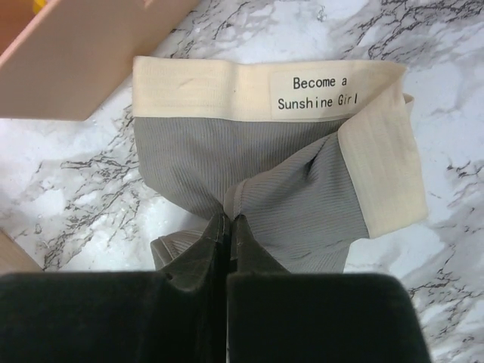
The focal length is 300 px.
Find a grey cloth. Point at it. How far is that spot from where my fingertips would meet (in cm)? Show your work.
Where the fingertips would meet: pixel (232, 222), depth ≈ 14.9 cm
Grey cloth: pixel (280, 174), depth ≈ 16.8 cm
Forward = object depth − fingertip depth = 16.8 − 14.9 = 1.9 cm
Right of the fingertips ≈ 2.6 cm
Down from the fingertips ≈ -2.5 cm
Total distance = √(forward² + right² + down²) = √(1.9² + 2.6² + (-2.5)²) = 4.1 cm
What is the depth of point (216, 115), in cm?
18.2
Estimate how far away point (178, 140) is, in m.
0.184
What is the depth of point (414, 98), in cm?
19.0
